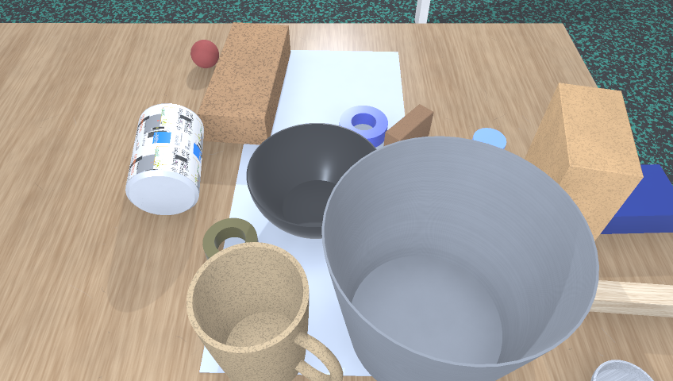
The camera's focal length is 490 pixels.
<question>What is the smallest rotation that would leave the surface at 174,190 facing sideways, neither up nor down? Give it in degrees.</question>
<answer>around 0°</answer>
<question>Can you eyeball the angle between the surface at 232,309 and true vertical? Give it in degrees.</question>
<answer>around 4°</answer>
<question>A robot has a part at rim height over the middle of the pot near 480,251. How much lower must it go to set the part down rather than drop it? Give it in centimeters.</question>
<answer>around 15.1 centimetres</answer>
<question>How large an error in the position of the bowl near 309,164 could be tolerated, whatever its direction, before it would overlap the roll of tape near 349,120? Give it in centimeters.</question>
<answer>around 4.8 centimetres</answer>
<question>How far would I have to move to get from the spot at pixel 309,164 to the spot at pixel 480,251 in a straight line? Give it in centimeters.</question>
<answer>around 21.4 centimetres</answer>
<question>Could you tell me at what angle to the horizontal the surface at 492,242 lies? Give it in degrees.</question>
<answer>around 81°</answer>
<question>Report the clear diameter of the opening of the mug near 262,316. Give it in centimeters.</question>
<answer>around 8.1 centimetres</answer>
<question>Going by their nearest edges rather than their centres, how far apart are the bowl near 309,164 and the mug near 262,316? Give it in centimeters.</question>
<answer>around 5.4 centimetres</answer>
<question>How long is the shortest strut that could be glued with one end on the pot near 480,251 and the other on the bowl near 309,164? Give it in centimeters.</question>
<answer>around 1.7 centimetres</answer>
